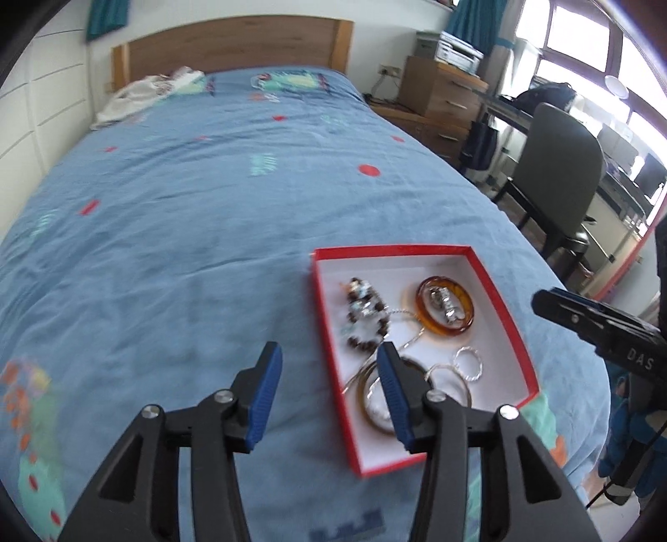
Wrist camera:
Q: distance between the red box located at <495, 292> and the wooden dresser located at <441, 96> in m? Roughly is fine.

1.64 m

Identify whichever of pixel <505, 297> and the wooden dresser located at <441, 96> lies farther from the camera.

The wooden dresser located at <441, 96>

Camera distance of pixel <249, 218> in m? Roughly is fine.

0.32 m

